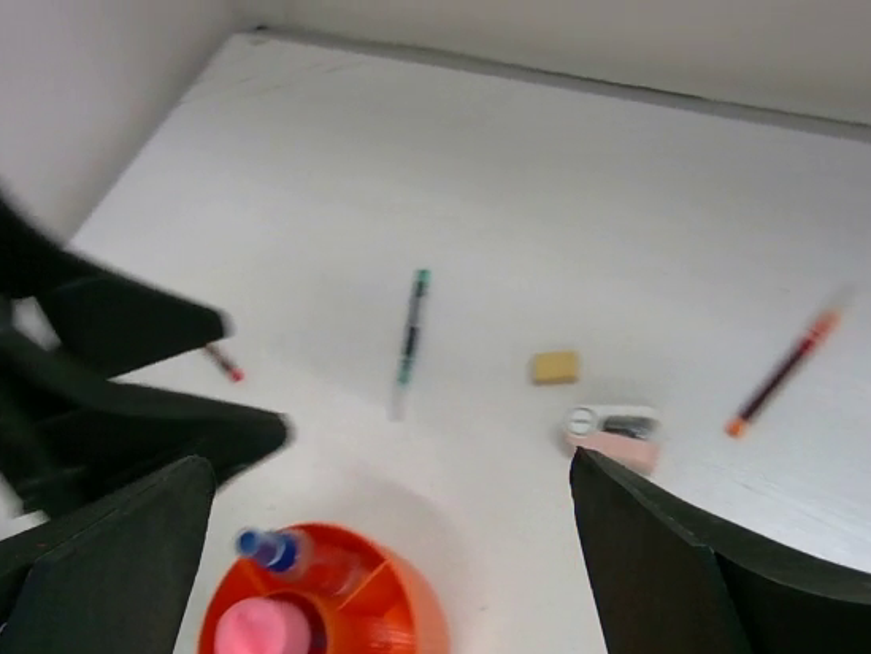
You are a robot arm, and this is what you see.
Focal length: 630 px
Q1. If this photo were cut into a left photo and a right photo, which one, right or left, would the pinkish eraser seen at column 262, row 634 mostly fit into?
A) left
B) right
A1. A) left

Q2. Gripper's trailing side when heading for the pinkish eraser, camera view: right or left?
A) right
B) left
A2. A) right

